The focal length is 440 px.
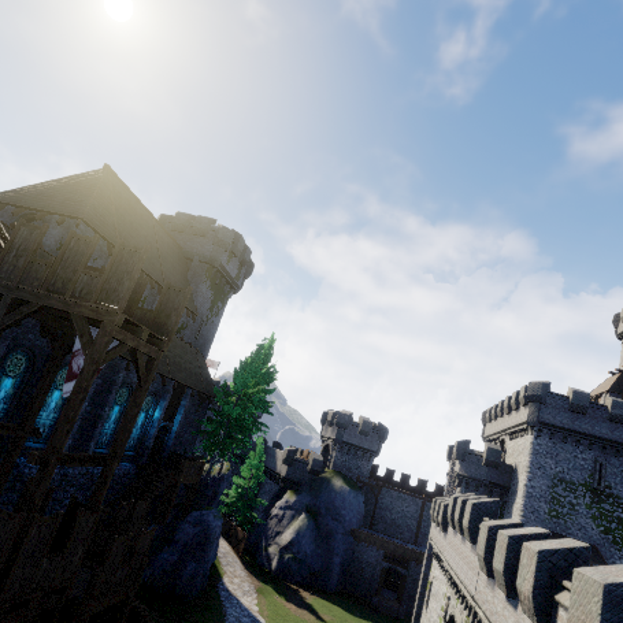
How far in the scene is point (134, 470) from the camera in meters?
27.6

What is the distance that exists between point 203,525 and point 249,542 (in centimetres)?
2040

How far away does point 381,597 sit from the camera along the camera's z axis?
4222 cm

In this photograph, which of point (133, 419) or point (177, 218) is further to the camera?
point (177, 218)

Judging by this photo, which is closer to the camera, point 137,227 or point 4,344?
point 4,344

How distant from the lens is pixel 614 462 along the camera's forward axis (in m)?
37.2

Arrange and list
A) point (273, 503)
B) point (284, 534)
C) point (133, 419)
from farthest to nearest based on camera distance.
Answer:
point (273, 503) > point (284, 534) > point (133, 419)

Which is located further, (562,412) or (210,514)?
(562,412)

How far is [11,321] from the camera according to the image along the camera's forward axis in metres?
13.3

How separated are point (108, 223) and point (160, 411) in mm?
12625

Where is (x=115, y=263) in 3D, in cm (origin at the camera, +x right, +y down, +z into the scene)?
(-608, -146, 1337)

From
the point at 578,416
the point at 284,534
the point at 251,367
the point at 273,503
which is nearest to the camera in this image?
the point at 251,367

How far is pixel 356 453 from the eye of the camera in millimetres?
52168

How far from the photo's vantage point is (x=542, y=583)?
11.4m

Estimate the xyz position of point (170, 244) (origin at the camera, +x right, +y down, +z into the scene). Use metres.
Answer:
(-11.82, -5.54, 36.24)

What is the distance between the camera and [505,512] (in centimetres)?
4100

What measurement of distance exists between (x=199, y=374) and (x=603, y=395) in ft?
149

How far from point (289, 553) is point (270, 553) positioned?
7.39ft

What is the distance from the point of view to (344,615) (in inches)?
1438

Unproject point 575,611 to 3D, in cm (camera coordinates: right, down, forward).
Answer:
(518, 591, 868)

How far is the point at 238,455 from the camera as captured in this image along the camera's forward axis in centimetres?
6242

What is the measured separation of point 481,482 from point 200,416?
27472 millimetres

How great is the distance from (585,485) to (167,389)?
114ft
